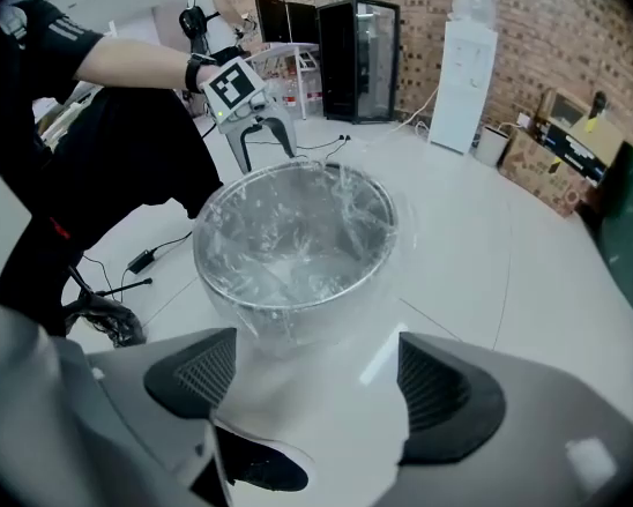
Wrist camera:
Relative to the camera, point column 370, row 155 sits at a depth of 899 millimetres.
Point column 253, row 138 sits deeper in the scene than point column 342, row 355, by 940 millimetres.
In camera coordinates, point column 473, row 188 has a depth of 670 millimetres.
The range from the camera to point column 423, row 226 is 557 millimetres.
